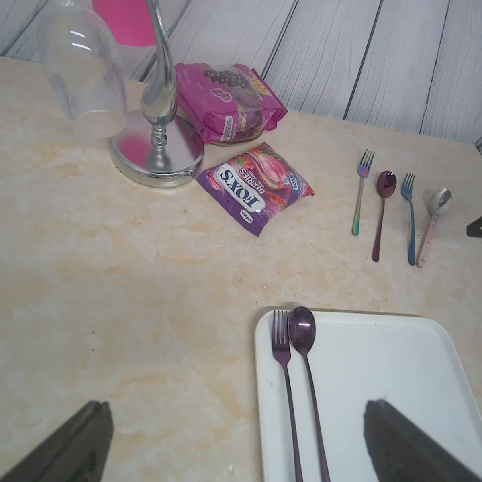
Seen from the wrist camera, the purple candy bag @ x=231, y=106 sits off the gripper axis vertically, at 8.5 cm up.
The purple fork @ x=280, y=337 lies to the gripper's right.
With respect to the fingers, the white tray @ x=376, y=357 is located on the right.
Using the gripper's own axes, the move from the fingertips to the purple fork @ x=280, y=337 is 6.7 cm right, 14.9 cm down and 18.6 cm forward.
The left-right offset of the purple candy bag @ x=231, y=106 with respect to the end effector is 1.1 cm right.
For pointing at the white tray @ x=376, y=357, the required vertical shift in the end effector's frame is down.
